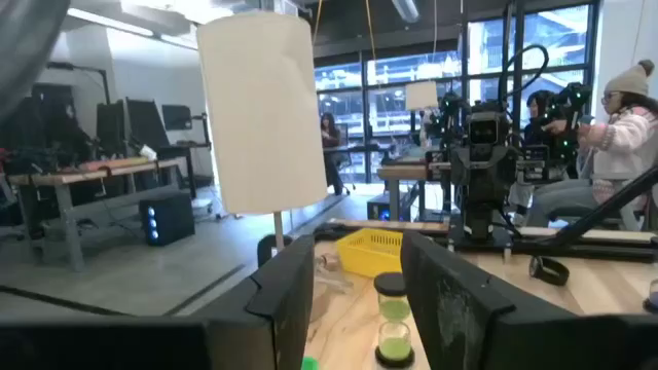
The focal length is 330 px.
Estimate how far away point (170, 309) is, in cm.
226.9
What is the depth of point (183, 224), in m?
3.765
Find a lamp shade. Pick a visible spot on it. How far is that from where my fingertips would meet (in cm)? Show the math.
Where the fingertips would meet: pixel (362, 246), depth: about 11.0 cm
Lamp shade: pixel (254, 44), depth: about 39.8 cm
Forward = object depth - fingertip depth = 39.8 - 11.0 = 28.8 cm
Right of the fingertips: about -10.2 cm
Down from the fingertips: about -19.1 cm
Straight-line distance = sqrt(forward^2 + right^2 + down^2) = sqrt(28.8^2 + (-10.2)^2 + (-19.1)^2) = 36.0 cm
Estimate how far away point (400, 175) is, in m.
2.110
